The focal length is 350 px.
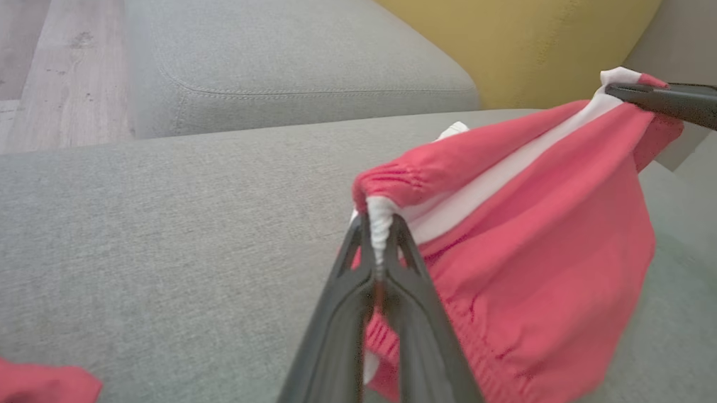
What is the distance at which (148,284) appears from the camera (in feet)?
0.576

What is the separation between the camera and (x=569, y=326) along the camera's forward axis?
147mm

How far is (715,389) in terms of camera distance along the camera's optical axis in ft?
0.650

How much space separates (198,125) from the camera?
1.388 ft

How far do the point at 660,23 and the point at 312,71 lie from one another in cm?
73.1

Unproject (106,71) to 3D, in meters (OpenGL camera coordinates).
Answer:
(-0.714, 0.371, -0.994)

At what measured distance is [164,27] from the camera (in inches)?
19.58

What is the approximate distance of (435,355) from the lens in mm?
62

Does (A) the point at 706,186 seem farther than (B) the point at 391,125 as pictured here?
Yes

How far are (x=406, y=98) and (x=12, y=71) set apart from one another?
106.1 cm

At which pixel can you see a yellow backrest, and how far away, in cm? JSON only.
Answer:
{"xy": [491, 5], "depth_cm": 64.8}

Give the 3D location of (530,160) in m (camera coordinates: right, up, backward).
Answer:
(0.089, 0.021, -0.175)

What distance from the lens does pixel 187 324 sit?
0.164 meters

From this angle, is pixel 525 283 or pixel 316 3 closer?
pixel 525 283

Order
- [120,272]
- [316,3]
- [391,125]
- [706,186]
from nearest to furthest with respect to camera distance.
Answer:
[120,272] → [391,125] → [316,3] → [706,186]

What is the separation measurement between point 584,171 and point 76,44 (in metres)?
1.399

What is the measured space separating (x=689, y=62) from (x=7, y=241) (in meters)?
0.996

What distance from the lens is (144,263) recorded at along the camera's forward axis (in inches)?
7.27
